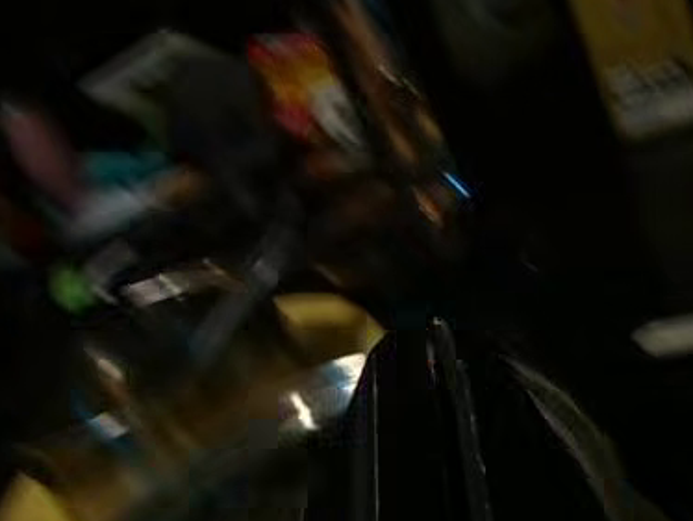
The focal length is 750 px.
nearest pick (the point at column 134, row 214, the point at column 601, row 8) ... The point at column 601, row 8.
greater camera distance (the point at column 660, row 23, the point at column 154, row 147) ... The point at column 154, row 147.
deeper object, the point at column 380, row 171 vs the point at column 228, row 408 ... The point at column 380, row 171.
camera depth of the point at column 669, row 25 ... 449 mm.
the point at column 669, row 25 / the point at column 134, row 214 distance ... 715 mm.
